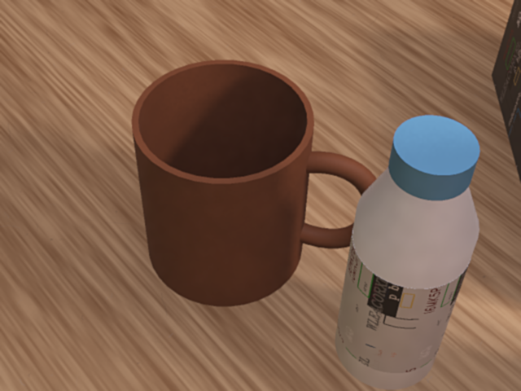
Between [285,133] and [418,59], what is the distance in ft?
0.560

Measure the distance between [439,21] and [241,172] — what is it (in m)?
0.210

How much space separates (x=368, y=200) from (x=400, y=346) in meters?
0.071

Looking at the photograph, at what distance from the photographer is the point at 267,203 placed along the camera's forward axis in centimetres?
34.1

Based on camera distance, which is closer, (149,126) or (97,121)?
(149,126)

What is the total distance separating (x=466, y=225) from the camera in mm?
293

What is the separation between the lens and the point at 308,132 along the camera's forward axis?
1.134 ft

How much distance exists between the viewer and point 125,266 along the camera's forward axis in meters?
0.405

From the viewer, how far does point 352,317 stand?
0.340m

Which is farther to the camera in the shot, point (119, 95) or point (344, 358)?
point (119, 95)

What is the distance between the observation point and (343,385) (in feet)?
1.190

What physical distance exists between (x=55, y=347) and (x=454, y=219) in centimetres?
19.6

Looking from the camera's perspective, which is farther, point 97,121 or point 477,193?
point 97,121

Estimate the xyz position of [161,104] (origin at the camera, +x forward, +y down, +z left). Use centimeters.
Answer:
(37.5, -4.3, 4.6)

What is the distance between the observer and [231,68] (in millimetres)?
378

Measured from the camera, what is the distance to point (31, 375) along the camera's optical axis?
363 millimetres

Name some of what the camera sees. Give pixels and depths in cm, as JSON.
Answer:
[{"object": "mug", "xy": [233, 217], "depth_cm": 34.1}]

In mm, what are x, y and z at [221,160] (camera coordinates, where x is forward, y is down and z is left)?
(424, -19, 21)
